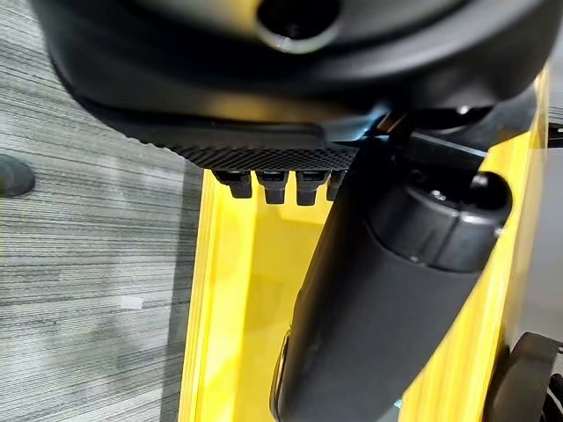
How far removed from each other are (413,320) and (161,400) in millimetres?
780

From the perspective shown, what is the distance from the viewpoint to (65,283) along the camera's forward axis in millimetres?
488

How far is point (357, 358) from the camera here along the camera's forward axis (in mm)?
85

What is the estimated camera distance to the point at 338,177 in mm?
149

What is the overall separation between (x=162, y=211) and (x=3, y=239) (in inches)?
9.75

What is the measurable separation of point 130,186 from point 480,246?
61.2 centimetres

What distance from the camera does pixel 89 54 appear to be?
0.04 m

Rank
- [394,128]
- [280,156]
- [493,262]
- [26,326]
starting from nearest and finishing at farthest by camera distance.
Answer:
[394,128] → [280,156] → [493,262] → [26,326]

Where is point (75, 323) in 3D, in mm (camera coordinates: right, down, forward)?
(-418, 191, 505)

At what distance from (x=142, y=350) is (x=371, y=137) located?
2.332ft

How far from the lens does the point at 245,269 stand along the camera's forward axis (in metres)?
0.51

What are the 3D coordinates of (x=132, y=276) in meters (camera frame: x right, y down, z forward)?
(-0.343, 0.114, 0.563)

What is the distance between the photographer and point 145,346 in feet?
1.97

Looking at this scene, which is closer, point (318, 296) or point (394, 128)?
point (394, 128)

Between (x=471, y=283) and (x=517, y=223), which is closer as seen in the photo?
(x=471, y=283)

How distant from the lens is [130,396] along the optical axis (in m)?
0.59

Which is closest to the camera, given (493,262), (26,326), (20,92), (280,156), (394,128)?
(394,128)

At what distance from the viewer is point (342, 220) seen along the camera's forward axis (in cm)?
7.4

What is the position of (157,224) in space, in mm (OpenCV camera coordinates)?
(-302, 5, 583)

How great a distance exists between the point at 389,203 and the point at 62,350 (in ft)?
2.22

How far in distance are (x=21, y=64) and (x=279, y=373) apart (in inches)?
23.78

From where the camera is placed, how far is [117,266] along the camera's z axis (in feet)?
1.78

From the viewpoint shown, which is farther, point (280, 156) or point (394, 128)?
point (280, 156)
